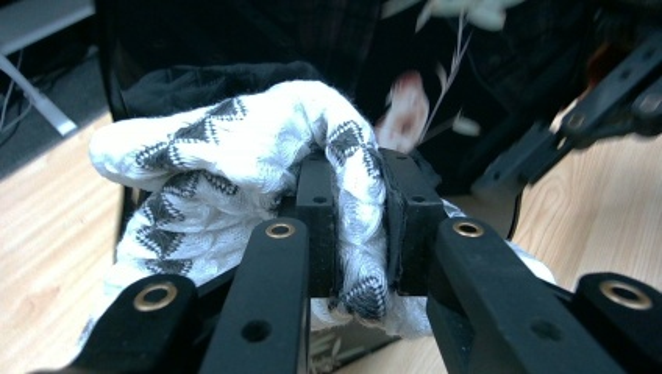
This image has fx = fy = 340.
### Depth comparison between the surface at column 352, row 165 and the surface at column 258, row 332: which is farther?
The surface at column 352, row 165

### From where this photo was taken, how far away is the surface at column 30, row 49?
About 165.0 centimeters

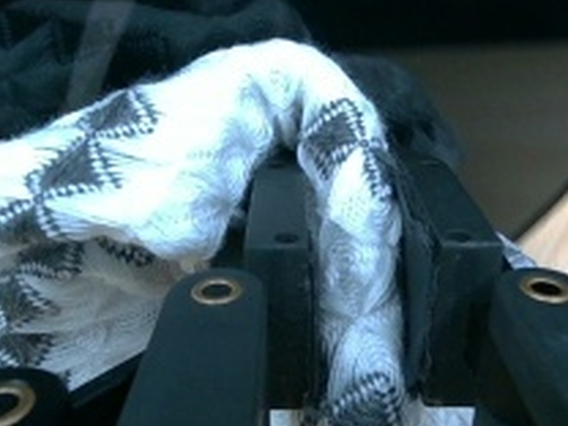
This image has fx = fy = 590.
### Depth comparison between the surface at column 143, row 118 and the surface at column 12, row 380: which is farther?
The surface at column 143, row 118

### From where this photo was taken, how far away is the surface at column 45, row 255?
About 9.2 centimeters

